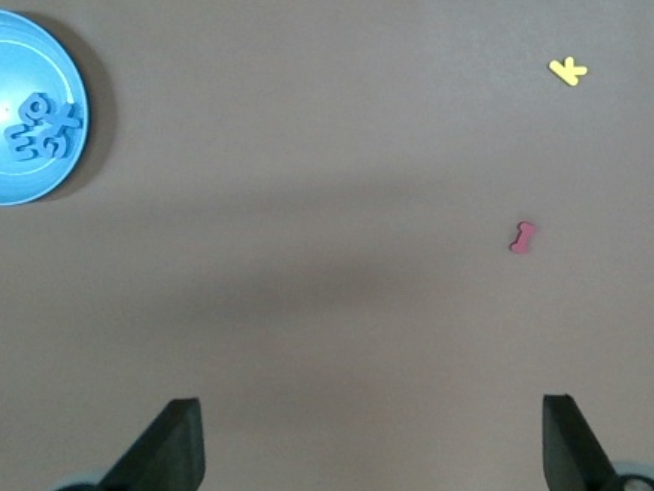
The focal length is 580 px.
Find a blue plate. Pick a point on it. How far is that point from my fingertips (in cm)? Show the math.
Where the fingertips would meet: at (373, 404), depth ≈ 16.4 cm
Blue plate: at (8, 93), depth ≈ 59.5 cm
Ahead = object depth - fingertip depth = 59.5 - 16.4 = 43.1 cm
Right of the fingertips ≈ -40.8 cm
Down from the fingertips ≈ -16.4 cm
Straight-line distance = √(ahead² + right² + down²) = √(43.1² + (-40.8)² + (-16.4)²) = 61.6 cm
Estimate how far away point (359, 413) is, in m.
0.638
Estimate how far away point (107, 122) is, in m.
0.599
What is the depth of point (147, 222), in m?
0.614
